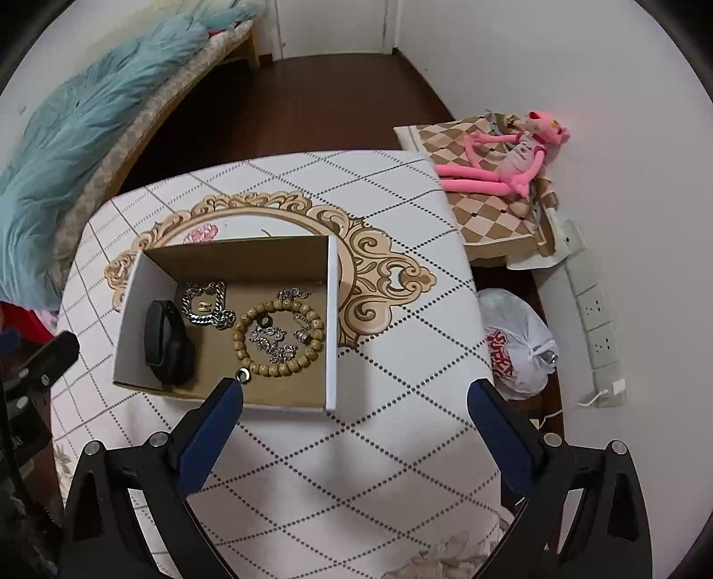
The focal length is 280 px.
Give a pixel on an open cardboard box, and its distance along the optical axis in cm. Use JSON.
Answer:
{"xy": [332, 312], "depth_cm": 17.1}

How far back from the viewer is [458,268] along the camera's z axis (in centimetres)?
26.6

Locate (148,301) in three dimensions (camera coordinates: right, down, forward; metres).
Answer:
(-0.187, -0.002, 0.199)

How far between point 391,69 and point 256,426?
82.54 inches

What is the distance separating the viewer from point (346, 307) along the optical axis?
0.25 meters

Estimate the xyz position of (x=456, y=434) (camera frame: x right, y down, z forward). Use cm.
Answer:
(8.9, 11.3, 20.7)

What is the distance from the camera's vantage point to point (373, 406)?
218 millimetres

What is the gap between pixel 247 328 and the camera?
0.24m

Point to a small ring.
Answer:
[243,375]

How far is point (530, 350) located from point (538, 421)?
10.13 inches

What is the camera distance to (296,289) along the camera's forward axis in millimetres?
251

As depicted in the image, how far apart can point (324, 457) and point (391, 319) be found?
0.443 ft

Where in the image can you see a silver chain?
[221, 319]

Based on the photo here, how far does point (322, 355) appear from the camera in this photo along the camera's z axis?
0.23m

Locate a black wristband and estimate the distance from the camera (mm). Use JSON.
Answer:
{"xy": [167, 341], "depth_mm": 190}

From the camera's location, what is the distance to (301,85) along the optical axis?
48.26 inches

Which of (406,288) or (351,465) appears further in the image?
(406,288)

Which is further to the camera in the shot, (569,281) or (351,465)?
(569,281)

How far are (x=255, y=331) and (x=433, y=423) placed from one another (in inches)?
6.94

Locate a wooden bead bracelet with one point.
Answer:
(279, 336)

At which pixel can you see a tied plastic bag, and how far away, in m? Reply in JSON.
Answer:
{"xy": [519, 339], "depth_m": 0.524}

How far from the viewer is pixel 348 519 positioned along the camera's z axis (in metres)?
0.18

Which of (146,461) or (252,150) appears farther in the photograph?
(252,150)
